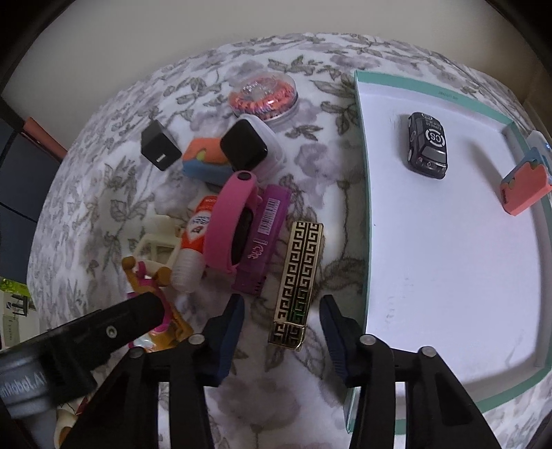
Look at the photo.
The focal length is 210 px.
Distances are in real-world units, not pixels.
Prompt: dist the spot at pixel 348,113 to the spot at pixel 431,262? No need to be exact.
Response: 0.16 meters.

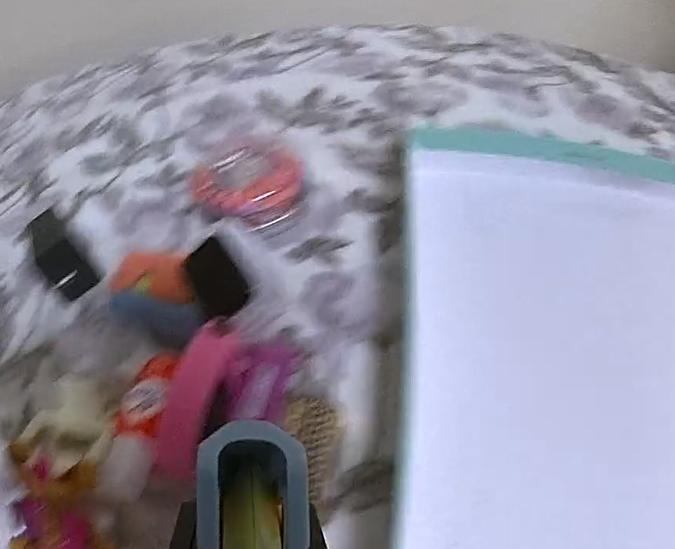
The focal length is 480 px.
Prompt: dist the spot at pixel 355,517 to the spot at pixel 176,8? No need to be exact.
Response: 0.54 meters.

